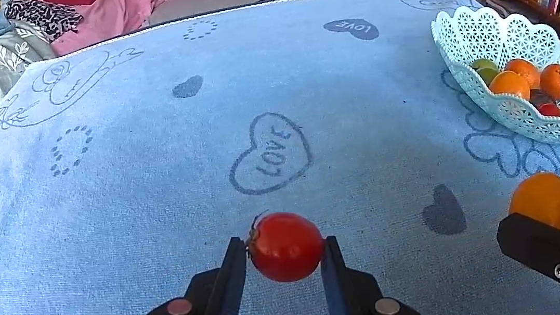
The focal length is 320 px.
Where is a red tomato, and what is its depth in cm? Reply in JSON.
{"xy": [285, 244], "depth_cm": 10.8}
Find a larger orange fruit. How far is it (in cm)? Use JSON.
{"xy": [507, 82], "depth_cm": 19.8}
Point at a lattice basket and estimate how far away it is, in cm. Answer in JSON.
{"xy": [469, 35], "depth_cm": 28.9}
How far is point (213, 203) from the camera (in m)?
0.203
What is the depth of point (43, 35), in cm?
81.0
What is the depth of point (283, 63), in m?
0.318
